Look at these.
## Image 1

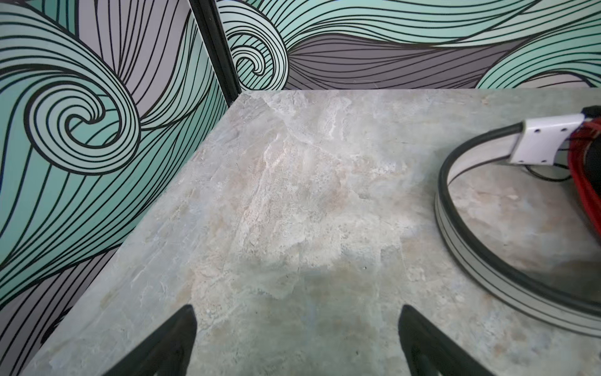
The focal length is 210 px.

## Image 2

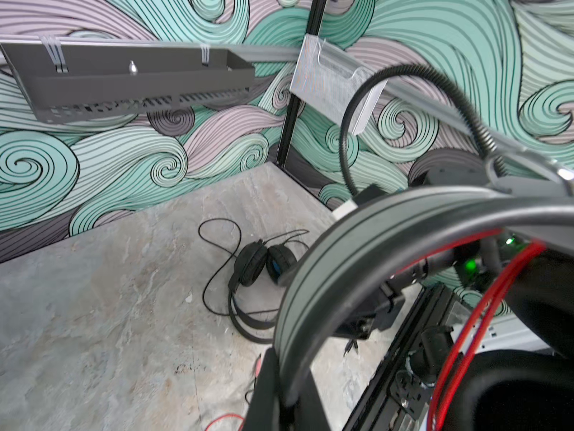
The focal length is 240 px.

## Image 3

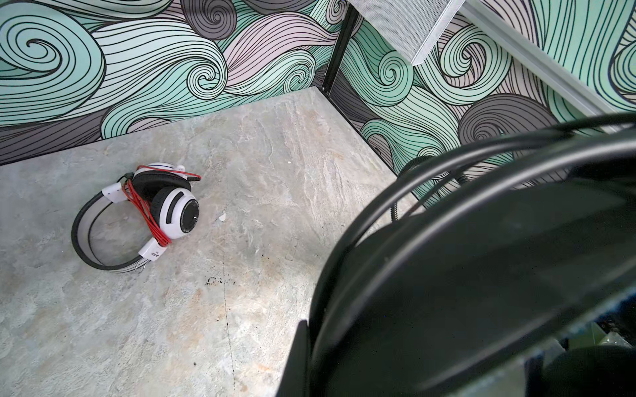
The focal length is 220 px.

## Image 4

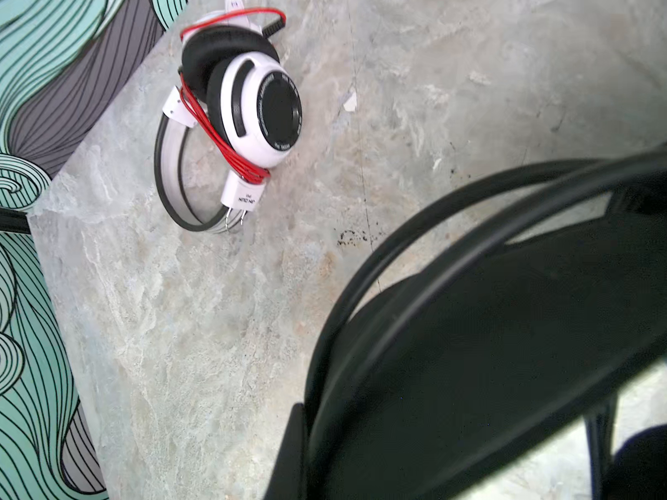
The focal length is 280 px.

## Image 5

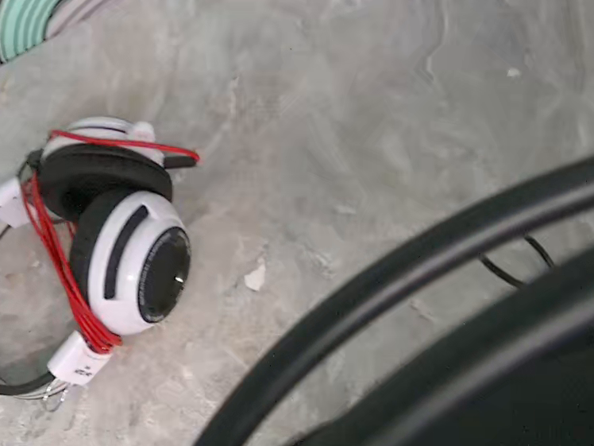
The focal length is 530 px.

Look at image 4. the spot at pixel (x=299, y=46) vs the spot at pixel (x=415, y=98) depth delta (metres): 0.05
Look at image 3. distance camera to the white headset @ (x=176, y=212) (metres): 0.42
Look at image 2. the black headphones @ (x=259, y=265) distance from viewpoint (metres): 0.59
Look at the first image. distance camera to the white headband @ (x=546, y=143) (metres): 0.19
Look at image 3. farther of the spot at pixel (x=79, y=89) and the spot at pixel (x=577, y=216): spot at pixel (x=79, y=89)
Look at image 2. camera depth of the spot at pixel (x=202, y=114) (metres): 0.70
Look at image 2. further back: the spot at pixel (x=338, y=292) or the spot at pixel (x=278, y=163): spot at pixel (x=278, y=163)
